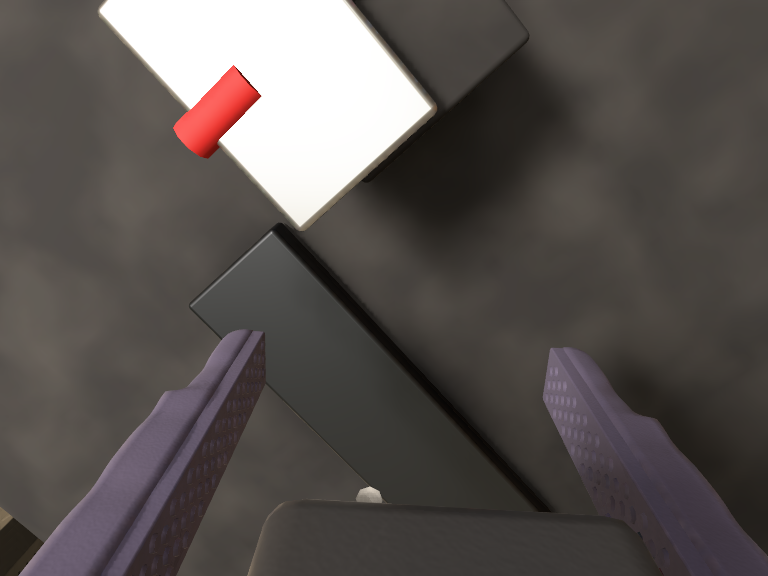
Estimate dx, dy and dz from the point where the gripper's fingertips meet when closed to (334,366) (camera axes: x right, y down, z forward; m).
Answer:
(-0.027, 0.010, 0.068)

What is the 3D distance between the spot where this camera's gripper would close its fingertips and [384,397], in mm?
75

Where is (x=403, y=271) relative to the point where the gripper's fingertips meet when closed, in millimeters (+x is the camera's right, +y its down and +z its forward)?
(2, -29, 69)

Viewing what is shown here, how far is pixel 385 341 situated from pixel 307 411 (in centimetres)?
4.5

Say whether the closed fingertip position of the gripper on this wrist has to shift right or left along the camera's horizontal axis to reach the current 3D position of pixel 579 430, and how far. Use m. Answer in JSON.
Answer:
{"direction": "right", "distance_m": 0.039}

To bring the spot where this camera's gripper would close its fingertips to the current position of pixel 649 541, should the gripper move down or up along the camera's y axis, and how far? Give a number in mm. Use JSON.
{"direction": "down", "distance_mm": 21}

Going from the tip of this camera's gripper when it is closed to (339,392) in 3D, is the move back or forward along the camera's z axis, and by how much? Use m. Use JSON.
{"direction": "forward", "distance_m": 0.072}

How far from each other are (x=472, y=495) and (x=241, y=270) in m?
0.138

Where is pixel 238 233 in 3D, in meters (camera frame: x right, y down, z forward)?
(-0.060, -0.022, 0.236)

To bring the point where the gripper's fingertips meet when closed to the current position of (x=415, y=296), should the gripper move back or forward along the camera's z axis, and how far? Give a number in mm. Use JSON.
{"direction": "forward", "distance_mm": 73}

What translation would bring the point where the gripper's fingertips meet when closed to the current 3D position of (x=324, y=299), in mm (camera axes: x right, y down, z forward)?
(-30, -18, 60)

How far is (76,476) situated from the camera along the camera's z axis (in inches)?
11.03

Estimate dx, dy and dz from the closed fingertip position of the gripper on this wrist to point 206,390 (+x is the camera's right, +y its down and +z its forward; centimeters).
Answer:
(-4.6, 0.0, -3.9)

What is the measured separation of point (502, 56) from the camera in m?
0.153

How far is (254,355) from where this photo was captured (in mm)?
152

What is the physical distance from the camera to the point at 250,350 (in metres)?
0.151

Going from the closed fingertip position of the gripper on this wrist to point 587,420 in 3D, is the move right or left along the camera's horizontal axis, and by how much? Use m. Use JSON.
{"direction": "right", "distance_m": 0.040}

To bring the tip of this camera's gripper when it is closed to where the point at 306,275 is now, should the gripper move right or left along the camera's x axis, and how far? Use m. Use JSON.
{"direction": "left", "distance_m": 0.036}

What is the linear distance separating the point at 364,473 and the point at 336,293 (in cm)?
8.3

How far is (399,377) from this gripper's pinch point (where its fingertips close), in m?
0.070
